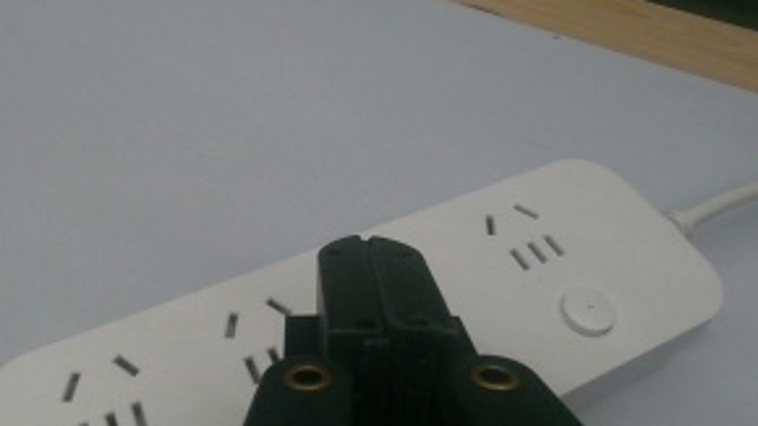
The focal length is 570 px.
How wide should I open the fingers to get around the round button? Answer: ~1.4 cm
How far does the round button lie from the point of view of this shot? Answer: ~15.5 cm
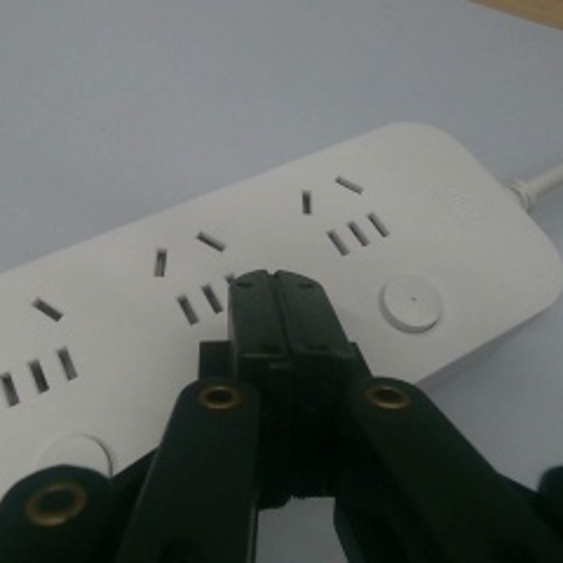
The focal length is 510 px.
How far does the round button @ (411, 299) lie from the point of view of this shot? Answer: ~12.0 cm
